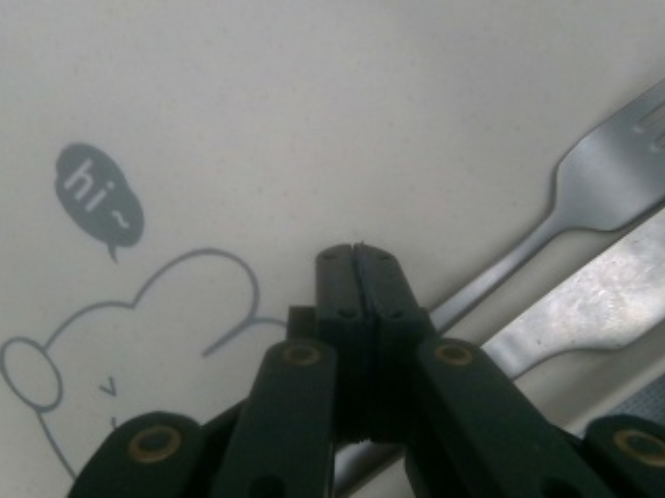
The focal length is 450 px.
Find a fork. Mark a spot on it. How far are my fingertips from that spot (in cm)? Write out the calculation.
Where the fingertips would meet: pixel (346, 275), depth ≈ 11.2 cm
Fork: pixel (630, 162), depth ≈ 11.0 cm
Ahead = object depth - fingertip depth = 11.0 - 11.2 = -0.2 cm
Right of the fingertips ≈ 6.9 cm
Down from the fingertips ≈ -2.8 cm
Straight-line distance = sqrt(ahead^2 + right^2 + down^2) = sqrt((-0.2)^2 + 6.9^2 + (-2.8)^2) = 7.4 cm
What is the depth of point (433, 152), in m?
0.115
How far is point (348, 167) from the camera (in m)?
0.116
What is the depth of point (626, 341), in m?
0.105
